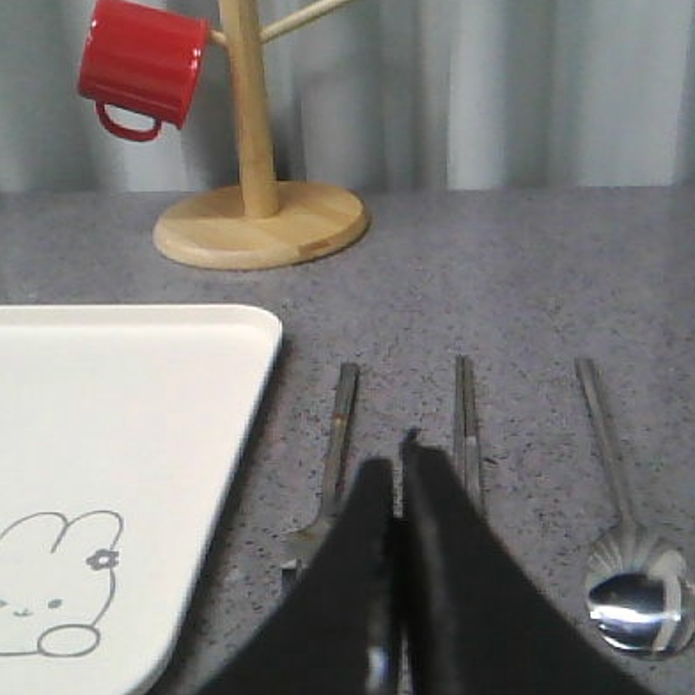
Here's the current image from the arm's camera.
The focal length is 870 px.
How far ahead along the tool axis is the spoon near (639, 584) from the TCP?
5.7 inches

How far ahead along the tool axis is the tray near (29, 476) from the TCP?
8.7 inches

How far ahead along the tool axis is the slim shiny silver utensil near (300, 543) from the TCP?
6.7 inches

What's the sideways correction so the jaws line up with the slim shiny silver utensil near (300, 543)?
1.4 inches to the left

Along the gripper's own up/down axis, how far is the spoon near (639, 584) from the gripper's pointing line?
5.1 inches down

Looking at the image, does the tray near (29, 476) sit to the right of the end effector? Yes or no?
no

For alignment with the spoon near (639, 584), is a left correction of the hand required? Yes or no?
no

